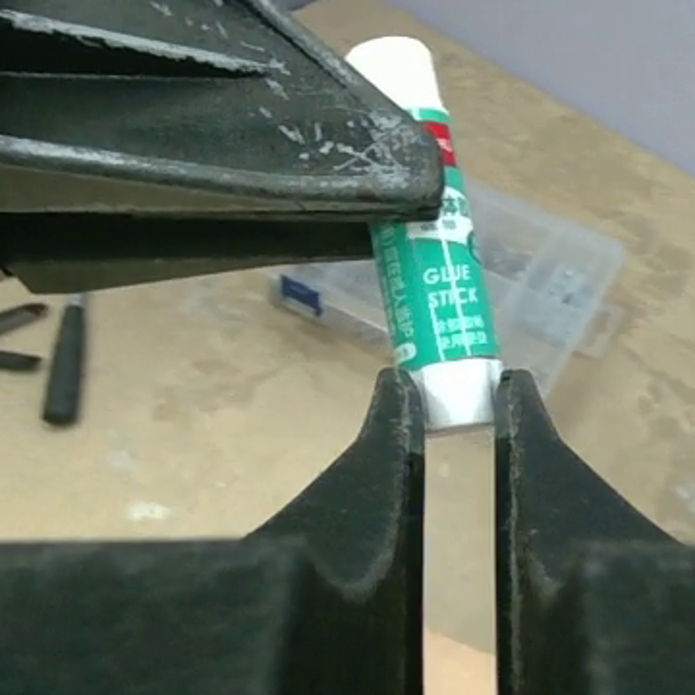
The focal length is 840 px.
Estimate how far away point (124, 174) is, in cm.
12.1
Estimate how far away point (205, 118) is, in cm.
13.5
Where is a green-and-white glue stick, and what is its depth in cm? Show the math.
Pixel: (437, 307)
Endpoints: (373, 243), (471, 223)
Size in the image = √((471 − 373)² + (243 − 223)²) = 100 px
Physical size ≈ 1.8 cm
Depth = focal length × physical size / size in the image = 840 × 1.8 / 100 = 15.1 cm
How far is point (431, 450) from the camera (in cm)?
48.1
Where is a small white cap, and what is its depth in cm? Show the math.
Pixel: (392, 60)
Endpoints: (370, 41), (442, 100)
Size in the image = √((442 − 370)² + (100 − 41)²) = 93 px
Physical size ≈ 1.8 cm
Depth = focal length × physical size / size in the image = 840 × 1.8 / 93 = 16.3 cm
